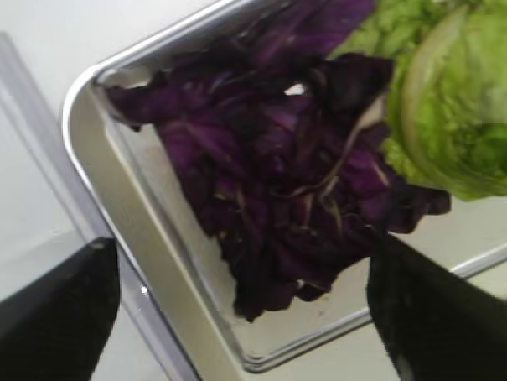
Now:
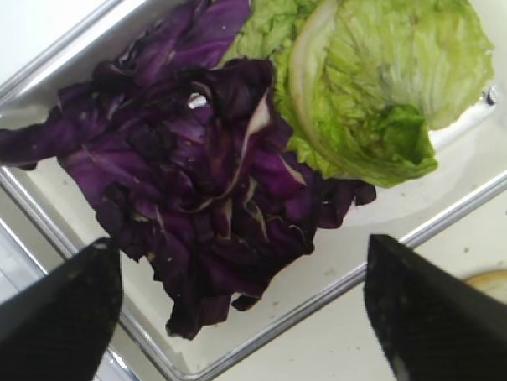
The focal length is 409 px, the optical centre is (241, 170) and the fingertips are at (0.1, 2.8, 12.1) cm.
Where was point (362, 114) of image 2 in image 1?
[455, 127]
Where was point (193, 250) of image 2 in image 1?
[266, 235]
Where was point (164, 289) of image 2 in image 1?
[229, 269]
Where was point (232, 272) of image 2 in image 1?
[299, 262]
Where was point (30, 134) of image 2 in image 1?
[141, 96]
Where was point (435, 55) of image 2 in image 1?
out of view
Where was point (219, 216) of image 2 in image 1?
[300, 205]
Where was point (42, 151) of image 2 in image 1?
[149, 114]
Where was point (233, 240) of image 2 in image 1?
[306, 231]
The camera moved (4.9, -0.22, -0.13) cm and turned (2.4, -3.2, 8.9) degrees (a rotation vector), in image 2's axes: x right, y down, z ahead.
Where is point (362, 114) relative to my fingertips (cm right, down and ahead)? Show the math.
Same point in image 1: (455, 127)
Lens distortion: small
With the camera's turn undone = (455, 127) rotated by (-2.4, 3.2, -8.9) degrees = (475, 108)
Shift in x = 475 - 362 = 113 px
Pixels from centre = 475 - 241 = 234 px
Depth = (focal length * move right - pixels from centre * move ahead) / shift = (409 * 4.9 - 234 * (-0.13)) / 113 = (2004.1 - (-30.42)) / 113 = 2034.52 / 113 = 18.0 cm
Right of the camera = (x - centre x) * depth / focal length = (362 - 241) * 18.0 / 409 = 5.3 cm
Down from the camera = (y - centre y) * depth / focal length = (114 - 170) * 18.0 / 409 = -2.5 cm
From the fingertips = (right, down, depth) - fingertips = (5.3, -2.5, 18.0) - (0.1, 2.8, 12.1) = (5.2, -5.3, 5.9) cm
Between the fingers? no
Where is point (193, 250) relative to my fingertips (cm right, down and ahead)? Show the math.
Same point in image 1: (266, 235)
Lens distortion: small
With the camera's turn undone = (266, 235) rotated by (-2.4, 3.2, -8.9) degrees = (300, 247)
Shift in x = 300 - 193 = 107 px
Pixels from centre = 300 - 241 = 59 px
Depth = (focal length * move right - pixels from centre * move ahead) / shift = (409 * 4.9 - 59 * (-0.13)) / 107 = (2004.1 - (-7.67)) / 107 = 2011.77 / 107 = 18.8 cm
Right of the camera = (x - centre x) * depth / focal length = (193 - 241) * 18.8 / 409 = -2.2 cm
Down from the camera = (y - centre y) * depth / focal length = (250 - 170) * 18.8 / 409 = 3.7 cm
From the fingertips = (right, down, depth) - fingertips = (-2.2, 3.7, 18.8) - (0.1, 2.8, 12.1) = (-2.3, 0.9, 6.7) cm
Between the fingers? no
